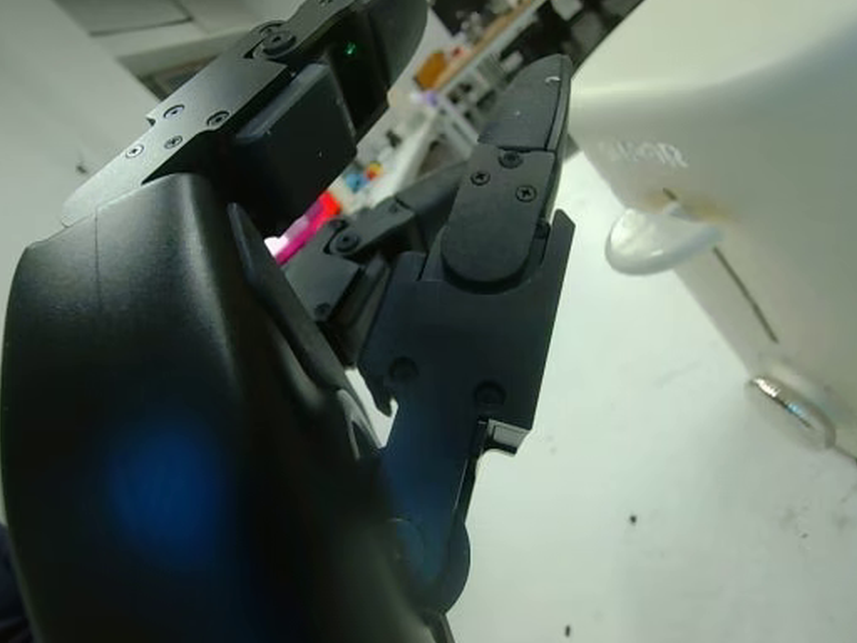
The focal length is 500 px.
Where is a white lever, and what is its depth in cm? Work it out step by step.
Pixel: (648, 241)
Edge pixels: (606, 246), (719, 230)
Apparent size = sqrt((719 - 606)^2 + (246 - 230)^2) = 114 px
Physical size: about 3.2 cm
Distance from the camera = focal length * physical size / apparent size = 500 * 3.2 / 114 = 14.0 cm
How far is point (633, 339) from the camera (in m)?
0.325
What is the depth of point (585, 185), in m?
0.554
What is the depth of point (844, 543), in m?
0.176
